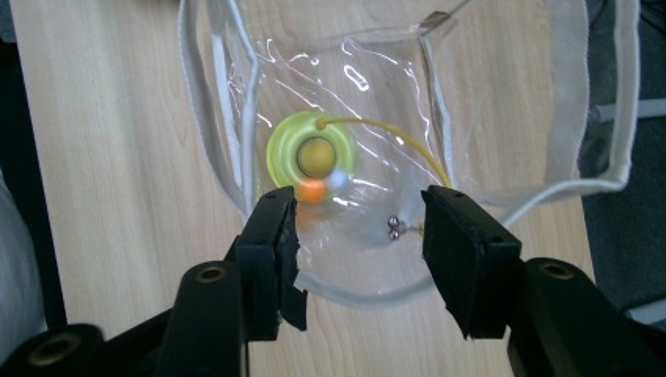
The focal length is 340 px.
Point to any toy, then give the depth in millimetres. [310, 154], 308 millimeters
